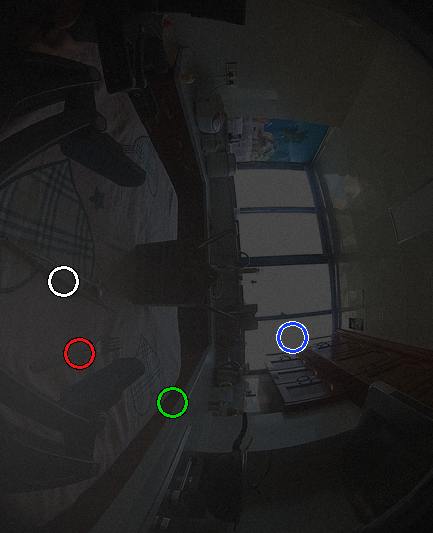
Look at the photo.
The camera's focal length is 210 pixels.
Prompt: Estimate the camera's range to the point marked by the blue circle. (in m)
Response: Looks like 2.03 metres.

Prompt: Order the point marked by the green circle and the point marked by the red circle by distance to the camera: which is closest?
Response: The point marked by the red circle is closer to the camera.

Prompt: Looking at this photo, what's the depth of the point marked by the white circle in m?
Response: Estimated at 0.21 metres.

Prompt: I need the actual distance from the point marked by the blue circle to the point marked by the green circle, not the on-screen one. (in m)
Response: Best guess: 1.85 metres.

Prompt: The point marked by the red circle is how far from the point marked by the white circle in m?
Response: ~0.10 metres

